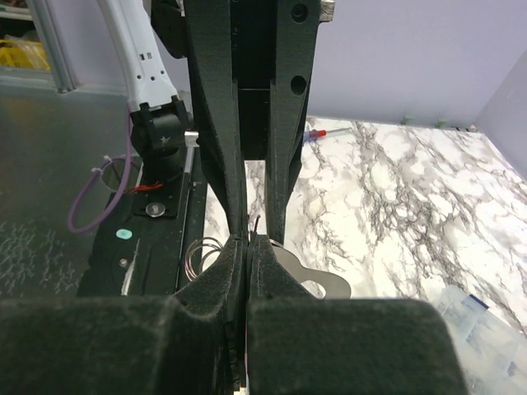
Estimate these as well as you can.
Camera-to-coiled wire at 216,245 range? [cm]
49.4 cm.

